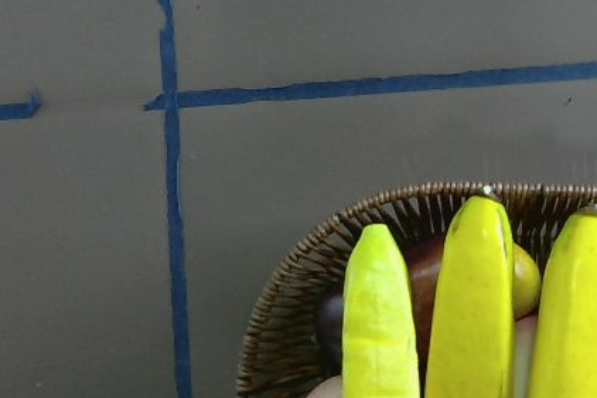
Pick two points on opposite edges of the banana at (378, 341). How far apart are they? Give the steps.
Actual size ≈ 3.3 cm
Endpoints: (343, 343), (415, 340)
Size in pixels = √((415 − 343)² + (343 − 340)²) = 72 px
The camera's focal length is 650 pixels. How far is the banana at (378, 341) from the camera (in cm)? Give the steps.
Depth = focal length × actual size / size in pixels = 650 × 3.3 / 72 = 29.8 cm
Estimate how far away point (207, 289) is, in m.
0.404
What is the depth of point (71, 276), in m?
0.413
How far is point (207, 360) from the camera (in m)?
0.403
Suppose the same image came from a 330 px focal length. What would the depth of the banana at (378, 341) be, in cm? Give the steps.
Depth = focal length × actual size / size in pixels = 330 × 3.3 / 72 = 15.1 cm
